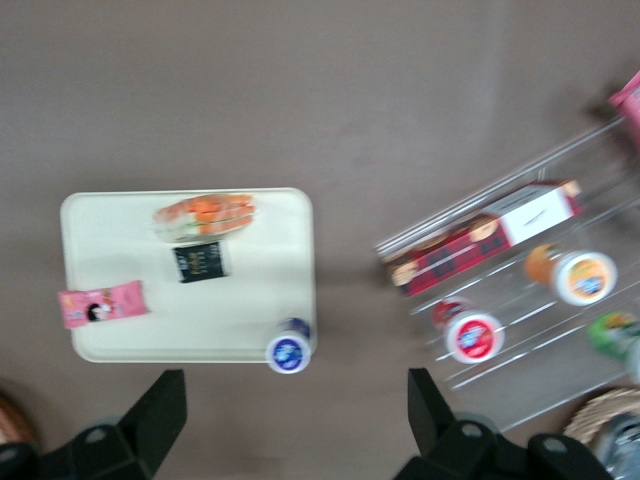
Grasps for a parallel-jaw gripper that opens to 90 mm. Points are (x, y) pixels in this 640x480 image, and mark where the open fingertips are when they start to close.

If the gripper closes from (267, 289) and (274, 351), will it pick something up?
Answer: No

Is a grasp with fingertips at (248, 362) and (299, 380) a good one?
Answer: No

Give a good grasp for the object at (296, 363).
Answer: [[265, 336], [317, 354]]

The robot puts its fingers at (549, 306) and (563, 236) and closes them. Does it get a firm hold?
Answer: Yes

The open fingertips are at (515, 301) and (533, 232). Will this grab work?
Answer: No

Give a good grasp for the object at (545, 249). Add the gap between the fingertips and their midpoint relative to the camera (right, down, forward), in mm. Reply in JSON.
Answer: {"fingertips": [[556, 305], [583, 240]], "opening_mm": 78, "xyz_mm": [274, 37, 426]}

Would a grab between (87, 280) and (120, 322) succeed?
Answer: Yes

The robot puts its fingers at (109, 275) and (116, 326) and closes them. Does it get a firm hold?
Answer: Yes

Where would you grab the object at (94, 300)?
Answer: [[103, 280], [112, 322]]

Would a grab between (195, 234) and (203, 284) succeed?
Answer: Yes

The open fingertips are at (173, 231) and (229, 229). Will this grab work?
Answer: No

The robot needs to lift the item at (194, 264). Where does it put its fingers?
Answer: [[197, 234], [213, 284]]

